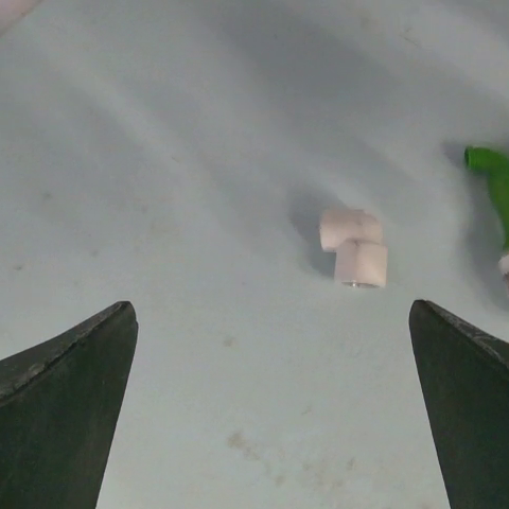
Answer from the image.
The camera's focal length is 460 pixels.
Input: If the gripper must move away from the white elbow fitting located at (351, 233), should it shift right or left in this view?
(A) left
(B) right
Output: (A)
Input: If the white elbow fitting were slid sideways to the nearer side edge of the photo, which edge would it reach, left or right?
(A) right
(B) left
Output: (A)
